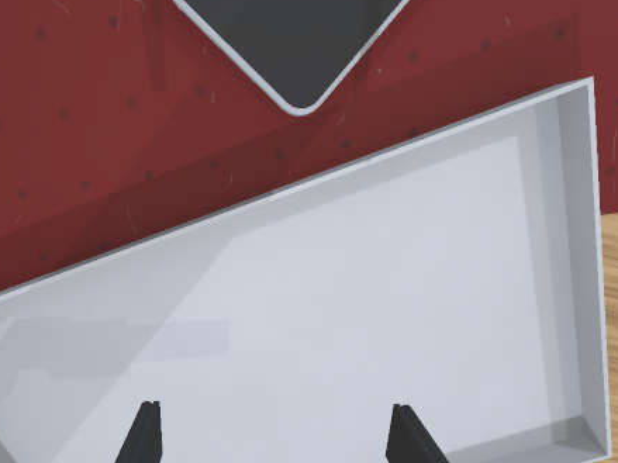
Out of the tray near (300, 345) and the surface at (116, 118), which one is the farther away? The tray near (300, 345)
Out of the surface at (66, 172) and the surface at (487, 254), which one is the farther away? The surface at (487, 254)
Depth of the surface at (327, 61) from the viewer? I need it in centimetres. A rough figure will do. About 14 cm
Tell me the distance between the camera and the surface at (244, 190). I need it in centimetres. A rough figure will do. About 16 cm
